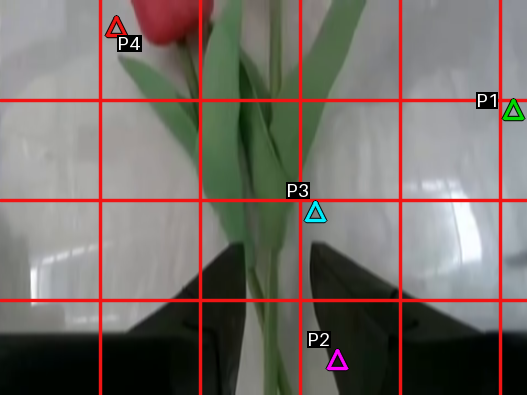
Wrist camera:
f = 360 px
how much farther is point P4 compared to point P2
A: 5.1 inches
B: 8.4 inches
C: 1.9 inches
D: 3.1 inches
D: 3.1 inches
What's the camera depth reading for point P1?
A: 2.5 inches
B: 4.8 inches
B: 4.8 inches
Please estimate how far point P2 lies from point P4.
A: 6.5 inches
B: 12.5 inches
A: 6.5 inches
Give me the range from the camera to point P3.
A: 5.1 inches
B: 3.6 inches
A: 5.1 inches
